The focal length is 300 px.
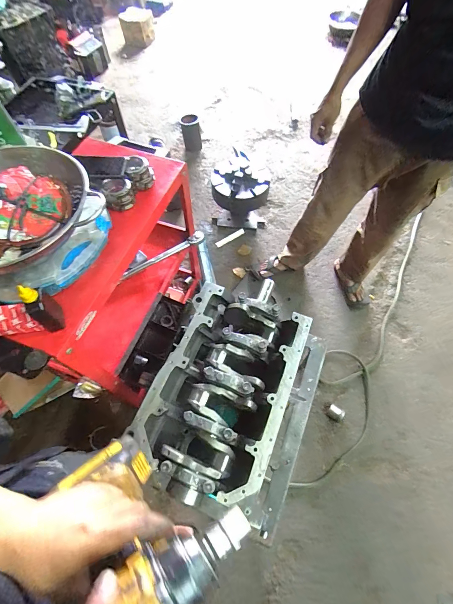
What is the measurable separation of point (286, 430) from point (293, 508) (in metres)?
0.402

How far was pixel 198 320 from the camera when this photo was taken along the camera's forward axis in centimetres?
73.9

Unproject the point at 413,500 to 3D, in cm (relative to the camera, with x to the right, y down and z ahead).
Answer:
(67.2, 71.2, 109.3)

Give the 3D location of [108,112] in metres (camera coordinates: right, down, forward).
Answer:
(-0.450, -0.726, 1.162)

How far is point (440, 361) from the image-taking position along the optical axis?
134.6cm

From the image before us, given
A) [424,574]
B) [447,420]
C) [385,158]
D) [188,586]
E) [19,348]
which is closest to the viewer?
[188,586]

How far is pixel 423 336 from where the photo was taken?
1404 millimetres

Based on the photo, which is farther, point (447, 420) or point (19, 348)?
point (447, 420)

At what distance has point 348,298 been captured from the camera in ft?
4.876

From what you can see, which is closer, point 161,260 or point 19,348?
point 19,348

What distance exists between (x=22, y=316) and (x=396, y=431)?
132.3cm

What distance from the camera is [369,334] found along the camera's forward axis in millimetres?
1403

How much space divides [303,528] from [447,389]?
0.818 m

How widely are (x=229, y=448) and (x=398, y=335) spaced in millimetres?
1100

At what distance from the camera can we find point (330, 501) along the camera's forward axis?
3.643ft

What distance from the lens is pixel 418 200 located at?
963mm

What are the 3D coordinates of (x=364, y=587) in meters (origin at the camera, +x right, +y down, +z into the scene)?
(0.455, 0.938, 1.001)

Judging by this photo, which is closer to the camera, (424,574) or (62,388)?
(424,574)

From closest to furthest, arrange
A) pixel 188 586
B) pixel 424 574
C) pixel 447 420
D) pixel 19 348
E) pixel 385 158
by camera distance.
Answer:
pixel 188 586 → pixel 19 348 → pixel 385 158 → pixel 424 574 → pixel 447 420

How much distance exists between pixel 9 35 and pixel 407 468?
116.97 inches

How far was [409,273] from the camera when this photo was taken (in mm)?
1565

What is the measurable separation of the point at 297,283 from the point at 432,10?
102.8 centimetres

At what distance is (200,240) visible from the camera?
1148 millimetres
